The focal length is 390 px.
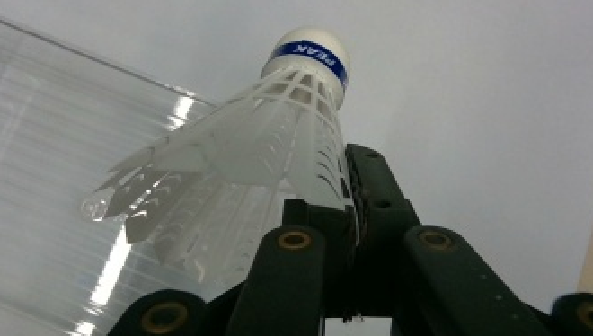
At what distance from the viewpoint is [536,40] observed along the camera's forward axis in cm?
27.5

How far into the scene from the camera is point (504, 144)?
10.39 inches

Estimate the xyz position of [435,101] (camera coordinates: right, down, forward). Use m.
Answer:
(0.097, -0.046, 0.267)

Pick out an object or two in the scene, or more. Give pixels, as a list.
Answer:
- clear box (6, 184)
- white plastic shuttlecock (284, 133)

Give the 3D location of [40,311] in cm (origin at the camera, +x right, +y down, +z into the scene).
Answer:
(-16.0, 9.0, 24.6)

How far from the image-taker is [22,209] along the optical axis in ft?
0.833

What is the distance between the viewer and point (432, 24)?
0.902 feet

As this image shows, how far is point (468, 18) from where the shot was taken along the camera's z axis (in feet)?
0.906

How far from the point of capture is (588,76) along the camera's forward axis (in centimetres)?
27.1

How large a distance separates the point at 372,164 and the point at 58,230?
228 mm

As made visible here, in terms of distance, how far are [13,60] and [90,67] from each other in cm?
5.2

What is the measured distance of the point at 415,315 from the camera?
7.1 cm

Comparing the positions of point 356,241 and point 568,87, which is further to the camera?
point 568,87

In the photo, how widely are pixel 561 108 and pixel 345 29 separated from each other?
0.162 meters

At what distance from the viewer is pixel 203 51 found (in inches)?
10.62

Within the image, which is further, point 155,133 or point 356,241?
point 155,133

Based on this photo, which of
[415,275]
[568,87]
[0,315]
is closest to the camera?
[415,275]

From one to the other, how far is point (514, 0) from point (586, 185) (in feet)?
0.464
